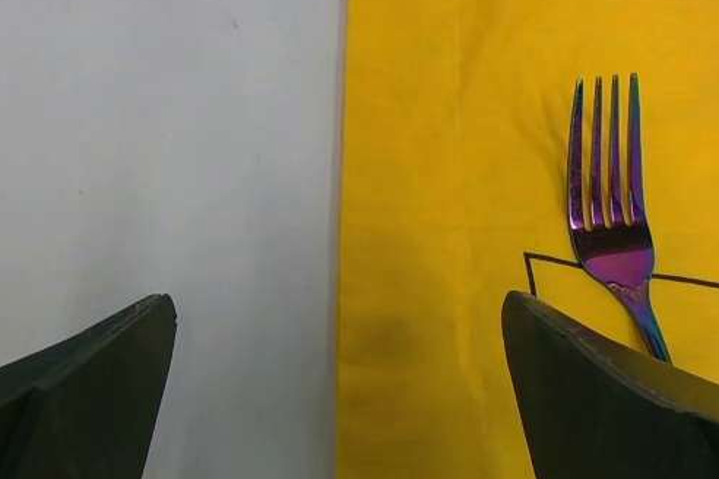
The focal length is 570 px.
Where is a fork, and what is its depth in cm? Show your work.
Position in the image: (614, 253)
Opposite edges: (571, 227), (646, 218)
Size in the image = sqrt((646 - 571)**2 + (227 - 218)**2) = 76 px
Real size ~ 2.6 cm
Distance from the camera = focal length * real size / size in the image = 570 * 2.6 / 76 = 19.5 cm
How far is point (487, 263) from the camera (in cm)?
18.4
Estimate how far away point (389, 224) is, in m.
0.189
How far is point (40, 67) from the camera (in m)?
0.215
